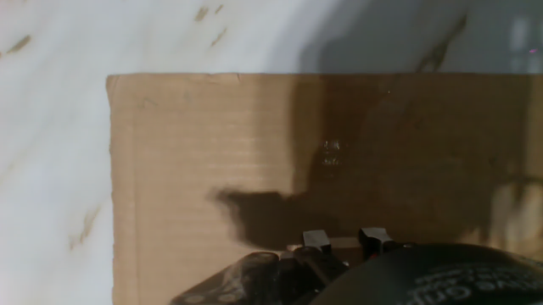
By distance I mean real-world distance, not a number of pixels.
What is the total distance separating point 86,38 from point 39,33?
2.8 cm

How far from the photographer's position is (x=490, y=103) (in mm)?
234

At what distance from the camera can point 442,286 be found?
0.262ft

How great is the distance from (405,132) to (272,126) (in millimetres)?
80

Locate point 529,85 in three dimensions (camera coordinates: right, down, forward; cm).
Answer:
(15.5, -4.3, 23.6)

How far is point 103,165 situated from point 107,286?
0.075m

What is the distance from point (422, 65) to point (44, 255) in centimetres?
25.8

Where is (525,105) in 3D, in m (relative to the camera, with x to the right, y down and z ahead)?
(0.152, -0.030, 0.235)

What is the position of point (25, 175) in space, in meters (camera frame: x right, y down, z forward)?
(-0.151, 0.012, 0.231)

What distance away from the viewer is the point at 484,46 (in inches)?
9.29

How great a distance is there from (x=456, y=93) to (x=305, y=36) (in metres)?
0.098

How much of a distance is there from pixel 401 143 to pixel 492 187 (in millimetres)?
62

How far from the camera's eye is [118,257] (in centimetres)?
23.4

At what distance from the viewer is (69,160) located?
0.758ft

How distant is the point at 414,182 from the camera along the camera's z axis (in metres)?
0.234

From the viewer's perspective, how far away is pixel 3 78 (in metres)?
0.227

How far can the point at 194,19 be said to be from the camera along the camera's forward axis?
8.99 inches

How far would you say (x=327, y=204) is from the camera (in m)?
0.234
